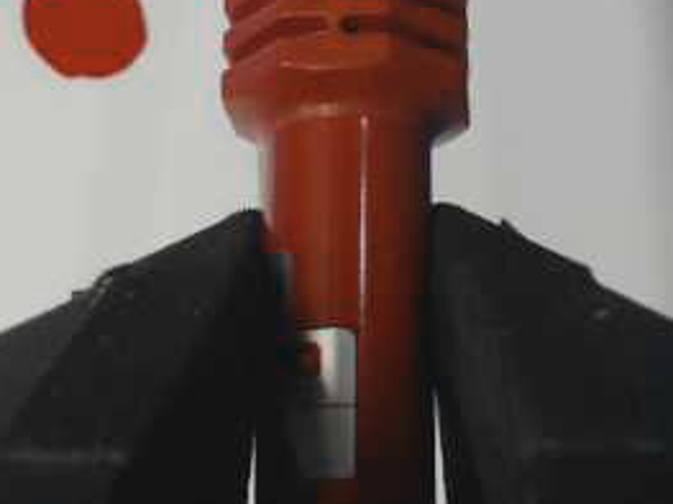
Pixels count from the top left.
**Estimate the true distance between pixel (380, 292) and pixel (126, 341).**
About 1.8 inches

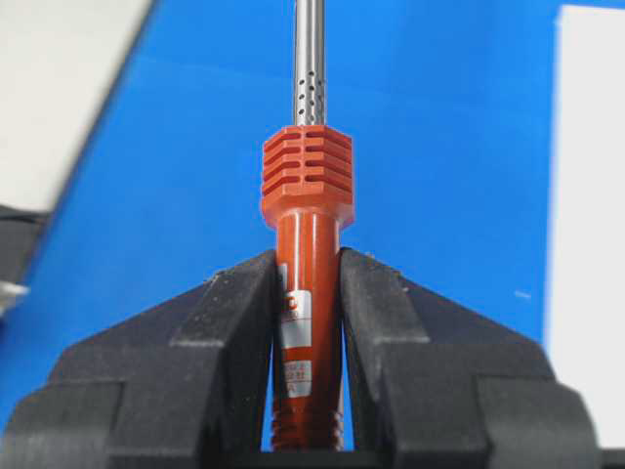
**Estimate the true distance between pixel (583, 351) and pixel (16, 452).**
About 11.6 inches

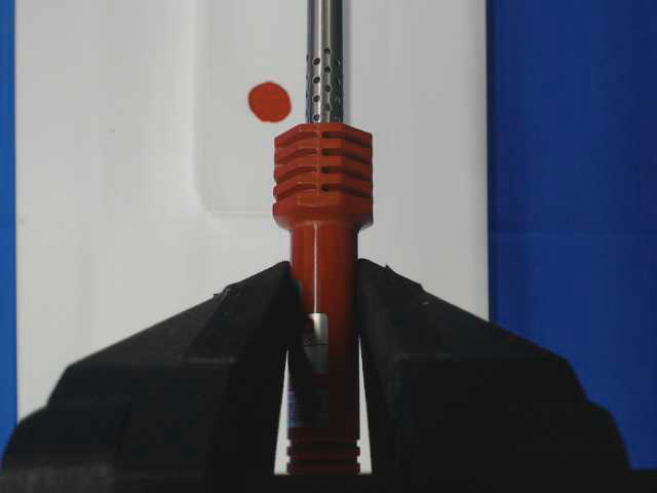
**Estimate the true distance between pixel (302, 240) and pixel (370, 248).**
About 6.8 inches

